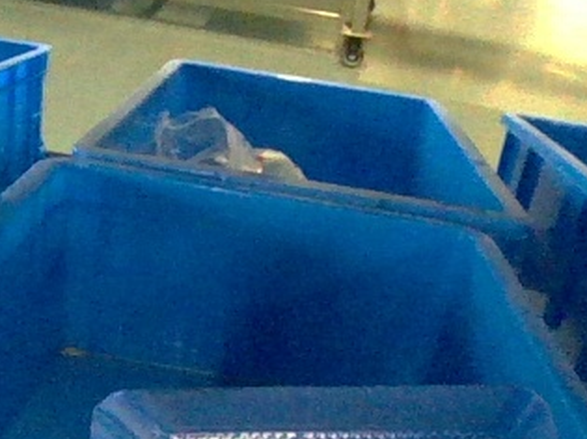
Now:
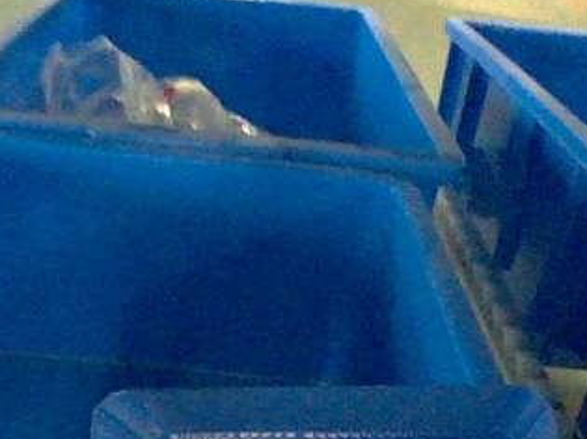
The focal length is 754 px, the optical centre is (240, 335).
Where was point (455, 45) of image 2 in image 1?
[511, 134]
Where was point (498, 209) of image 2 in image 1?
[548, 278]
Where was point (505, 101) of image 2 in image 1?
[557, 181]
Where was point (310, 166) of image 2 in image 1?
[400, 215]
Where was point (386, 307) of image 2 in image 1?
[463, 332]
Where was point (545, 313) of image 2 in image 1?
out of view
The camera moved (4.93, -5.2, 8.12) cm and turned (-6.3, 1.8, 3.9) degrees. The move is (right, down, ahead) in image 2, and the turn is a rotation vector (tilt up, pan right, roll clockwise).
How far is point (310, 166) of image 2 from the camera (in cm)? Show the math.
In image 1: (400, 215)
Lens distortion: small
Corrected for the turn = (400, 215) rotated by (6.3, -1.8, -3.9) degrees = (368, 119)
Parallax in x = 368 - 310 = 58 px
Pixels from centre = 368 - 240 = 128 px
Depth = (focal length * move right - pixels from centre * move ahead) / parallax = (754 * 4.93 - 128 * 8.12) / 58 = (3717.22 - 1039.36) / 58 = 2677.86 / 58 = 46.2 cm
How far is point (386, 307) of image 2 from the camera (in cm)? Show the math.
In image 1: (463, 332)
Lens distortion: small
Corrected for the turn = (463, 332) rotated by (6.3, -1.8, -3.9) degrees = (436, 235)
Parallax in y = 235 - 307 = -72 px
Pixels from centre = 235 - 335 = -100 px
Depth = (focal length * move down - pixels from centre * move ahead) / parallax = (754 * (-5.2) - (-100) * 8.12) / (-72) = (-3920.8 - (-812)) / (-72) = -3108.8 / (-72) = 43.2 cm
